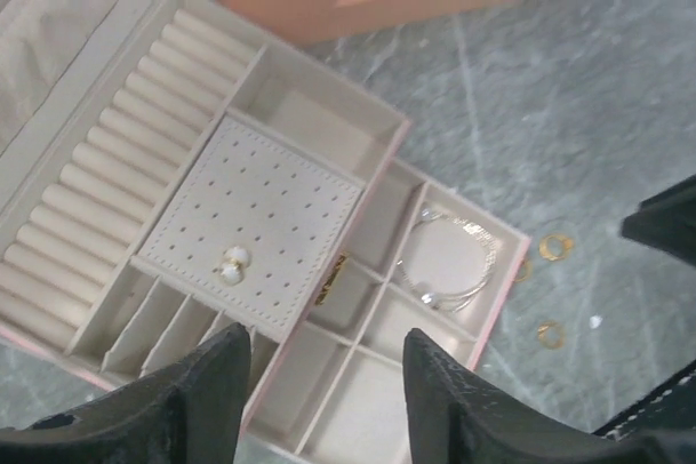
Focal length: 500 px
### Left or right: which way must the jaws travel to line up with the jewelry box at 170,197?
left

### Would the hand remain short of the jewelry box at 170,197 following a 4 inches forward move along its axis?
Yes.

